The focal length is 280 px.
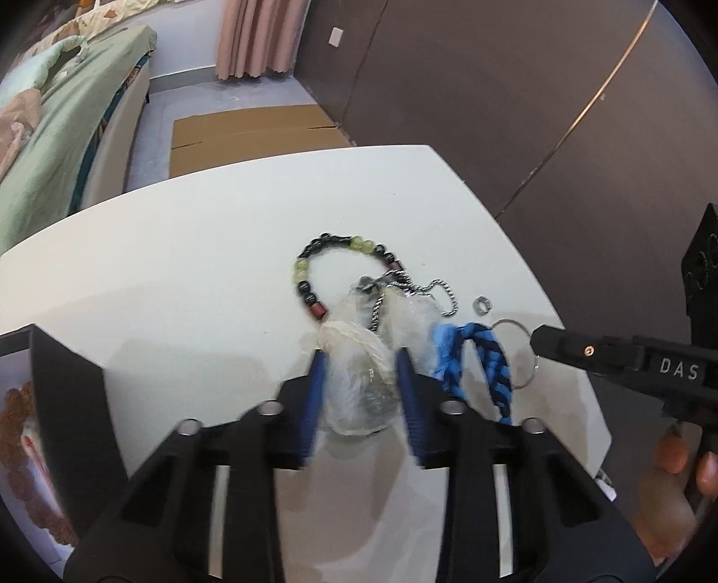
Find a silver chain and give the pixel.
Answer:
[453, 300]

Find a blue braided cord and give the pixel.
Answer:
[489, 359]

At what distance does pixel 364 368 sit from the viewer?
11.1cm

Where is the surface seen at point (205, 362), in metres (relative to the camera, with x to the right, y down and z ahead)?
(-0.073, 0.036, 0.113)

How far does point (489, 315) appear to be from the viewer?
17.7cm

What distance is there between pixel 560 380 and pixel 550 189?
45.2 cm

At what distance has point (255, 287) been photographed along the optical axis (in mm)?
139

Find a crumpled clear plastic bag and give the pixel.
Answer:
(359, 377)

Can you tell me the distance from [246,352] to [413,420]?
85 mm

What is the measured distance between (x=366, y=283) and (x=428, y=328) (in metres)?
0.044

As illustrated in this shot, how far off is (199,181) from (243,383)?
140 mm

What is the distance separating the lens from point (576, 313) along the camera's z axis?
1.495ft

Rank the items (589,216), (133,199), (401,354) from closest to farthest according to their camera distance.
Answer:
(401,354) → (133,199) → (589,216)

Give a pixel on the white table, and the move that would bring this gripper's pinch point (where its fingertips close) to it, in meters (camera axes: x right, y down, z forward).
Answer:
(201, 269), offset (-0.086, -0.045, 0.003)

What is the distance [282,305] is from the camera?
0.458ft

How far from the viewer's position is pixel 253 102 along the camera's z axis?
3.315 feet

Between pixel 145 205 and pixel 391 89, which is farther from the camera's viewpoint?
pixel 391 89

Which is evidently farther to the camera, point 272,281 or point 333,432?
point 272,281

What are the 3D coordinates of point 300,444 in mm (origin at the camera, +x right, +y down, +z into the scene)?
(-16, 44, 66)

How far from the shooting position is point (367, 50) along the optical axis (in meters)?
0.723

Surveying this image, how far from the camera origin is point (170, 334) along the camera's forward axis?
0.112 metres
